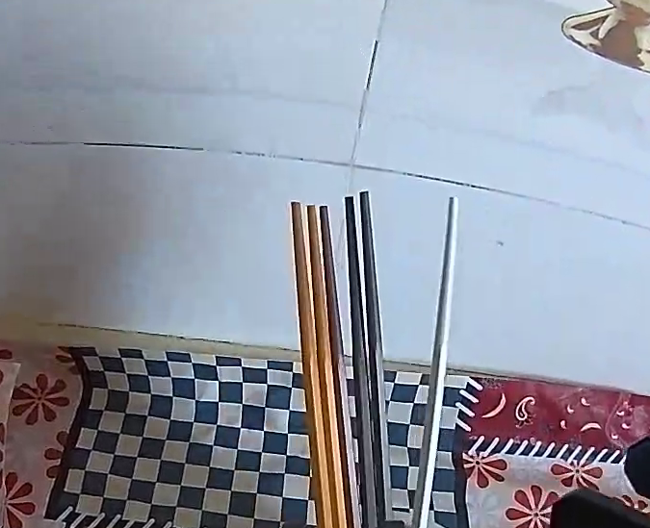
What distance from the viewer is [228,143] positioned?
262mm

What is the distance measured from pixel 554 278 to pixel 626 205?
58 mm

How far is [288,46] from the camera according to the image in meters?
0.232

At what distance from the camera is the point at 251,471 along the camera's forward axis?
328 millimetres

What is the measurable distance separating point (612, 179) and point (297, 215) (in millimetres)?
161

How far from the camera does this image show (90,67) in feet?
0.777

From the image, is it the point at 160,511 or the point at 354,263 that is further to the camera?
the point at 160,511

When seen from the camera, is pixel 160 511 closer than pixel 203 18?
No

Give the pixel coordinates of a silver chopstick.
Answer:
(435,389)

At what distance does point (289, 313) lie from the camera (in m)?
0.329

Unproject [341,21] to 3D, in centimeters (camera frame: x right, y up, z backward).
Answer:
(0.6, 9.8, -22.4)

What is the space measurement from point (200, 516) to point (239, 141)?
200mm

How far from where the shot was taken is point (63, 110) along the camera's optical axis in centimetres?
25.0

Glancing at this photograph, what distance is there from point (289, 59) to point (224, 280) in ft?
0.424

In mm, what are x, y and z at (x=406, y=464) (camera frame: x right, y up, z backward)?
(49, -119, -339)

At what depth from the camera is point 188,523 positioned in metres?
0.297

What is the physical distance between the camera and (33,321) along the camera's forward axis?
1.108ft

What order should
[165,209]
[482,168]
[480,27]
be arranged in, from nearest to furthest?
[480,27] < [482,168] < [165,209]

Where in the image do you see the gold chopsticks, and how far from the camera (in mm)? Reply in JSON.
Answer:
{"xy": [318, 399], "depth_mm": 199}
